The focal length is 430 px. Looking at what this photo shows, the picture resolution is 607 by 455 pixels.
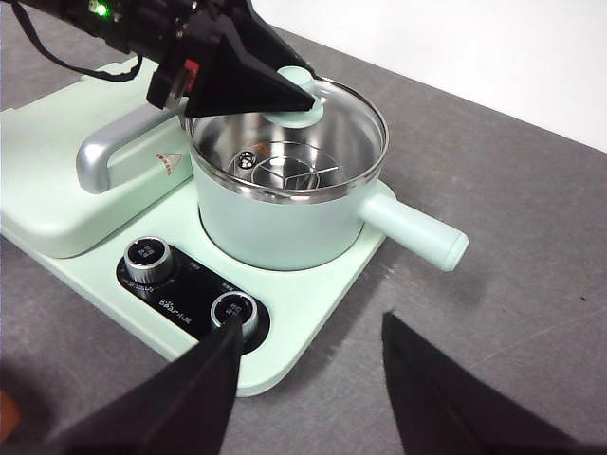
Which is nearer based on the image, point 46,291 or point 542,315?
point 46,291

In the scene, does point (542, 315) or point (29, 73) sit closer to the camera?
point (542, 315)

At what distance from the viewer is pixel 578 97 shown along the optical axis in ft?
1.955

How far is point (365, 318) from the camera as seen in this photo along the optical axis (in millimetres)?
396

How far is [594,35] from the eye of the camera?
0.546 meters

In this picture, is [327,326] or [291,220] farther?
[327,326]

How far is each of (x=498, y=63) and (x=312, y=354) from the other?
51.5cm

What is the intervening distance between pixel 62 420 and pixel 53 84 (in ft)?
1.539

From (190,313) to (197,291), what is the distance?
1.9cm

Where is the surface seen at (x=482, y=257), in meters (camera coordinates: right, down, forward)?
(0.184, 0.034, 0.461)

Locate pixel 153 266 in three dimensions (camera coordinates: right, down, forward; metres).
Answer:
(-0.119, 0.031, 0.322)

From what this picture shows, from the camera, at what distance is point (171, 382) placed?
0.085 m

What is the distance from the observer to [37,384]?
0.328 meters

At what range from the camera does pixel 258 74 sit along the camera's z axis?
286 mm

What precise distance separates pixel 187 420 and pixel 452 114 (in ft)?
2.115

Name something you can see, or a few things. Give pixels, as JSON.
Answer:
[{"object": "dials", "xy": [232, 311]}]

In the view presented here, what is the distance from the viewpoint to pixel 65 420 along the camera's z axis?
31.4 centimetres

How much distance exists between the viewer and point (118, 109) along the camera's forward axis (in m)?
0.426
